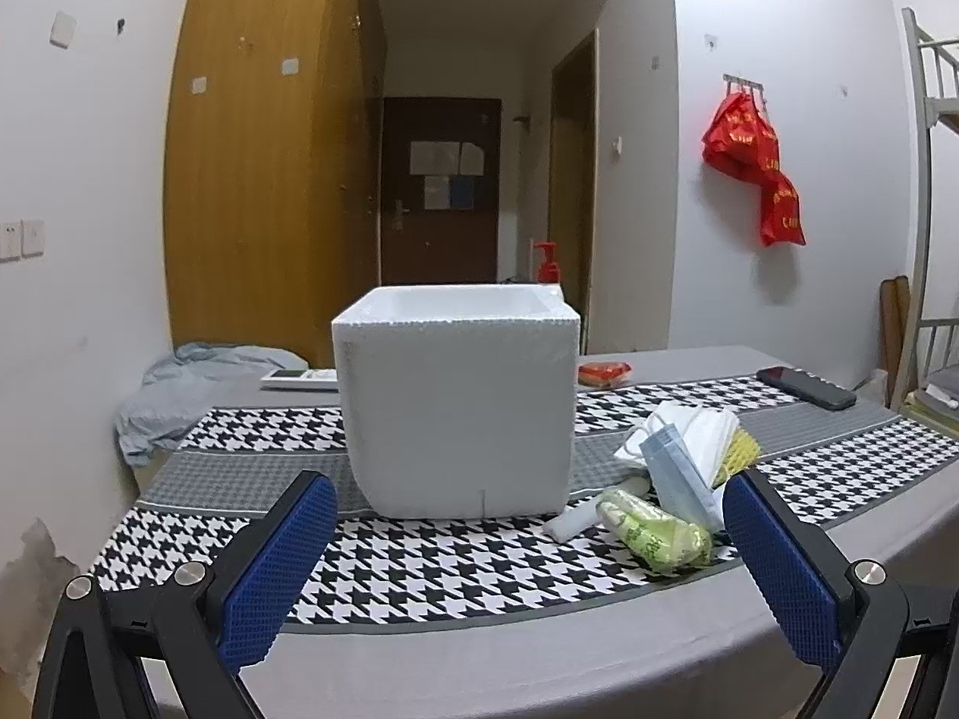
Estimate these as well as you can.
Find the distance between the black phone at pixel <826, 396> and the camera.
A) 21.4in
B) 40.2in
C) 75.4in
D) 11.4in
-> A
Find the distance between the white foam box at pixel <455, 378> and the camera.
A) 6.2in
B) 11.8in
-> B
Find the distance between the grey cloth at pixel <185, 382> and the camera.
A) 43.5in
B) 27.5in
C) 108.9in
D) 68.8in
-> A
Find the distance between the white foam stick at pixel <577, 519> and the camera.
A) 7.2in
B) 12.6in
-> B
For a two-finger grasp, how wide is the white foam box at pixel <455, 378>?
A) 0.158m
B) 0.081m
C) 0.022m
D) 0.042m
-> A
